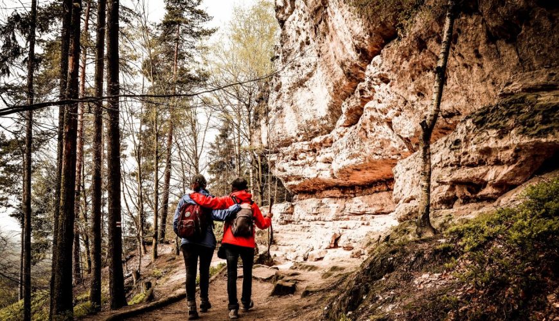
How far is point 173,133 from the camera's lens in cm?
1612

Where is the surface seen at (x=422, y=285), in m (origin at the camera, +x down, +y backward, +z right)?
(1.25, -3.03, 1.43)

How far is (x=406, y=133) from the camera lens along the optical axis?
35.1 feet

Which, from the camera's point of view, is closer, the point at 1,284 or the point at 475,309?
the point at 475,309

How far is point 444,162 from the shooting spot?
25.2ft

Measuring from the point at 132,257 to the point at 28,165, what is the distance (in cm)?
1189

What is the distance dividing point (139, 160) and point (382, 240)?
10.4 meters

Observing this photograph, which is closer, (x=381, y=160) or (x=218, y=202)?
(x=218, y=202)

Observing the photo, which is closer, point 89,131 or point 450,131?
point 450,131

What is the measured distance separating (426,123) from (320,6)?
10750 millimetres

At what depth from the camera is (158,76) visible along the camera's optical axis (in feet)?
47.1

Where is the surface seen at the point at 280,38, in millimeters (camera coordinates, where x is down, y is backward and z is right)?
(-7538, -18719, 60)

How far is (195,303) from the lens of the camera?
470cm

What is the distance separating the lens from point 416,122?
33.4 feet

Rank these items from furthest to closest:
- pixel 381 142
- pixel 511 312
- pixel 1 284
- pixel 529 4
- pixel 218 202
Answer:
pixel 381 142
pixel 529 4
pixel 1 284
pixel 218 202
pixel 511 312

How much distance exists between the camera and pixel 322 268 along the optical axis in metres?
10.2

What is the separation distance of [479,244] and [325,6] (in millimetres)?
12832

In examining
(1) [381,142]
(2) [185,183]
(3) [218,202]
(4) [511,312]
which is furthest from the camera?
(2) [185,183]

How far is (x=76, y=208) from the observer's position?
1421 cm

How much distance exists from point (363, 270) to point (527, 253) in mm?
1766

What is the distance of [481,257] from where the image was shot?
275cm

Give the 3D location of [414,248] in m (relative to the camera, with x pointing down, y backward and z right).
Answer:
(1.07, -3.69, 1.64)

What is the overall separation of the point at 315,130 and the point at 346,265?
9.08 meters
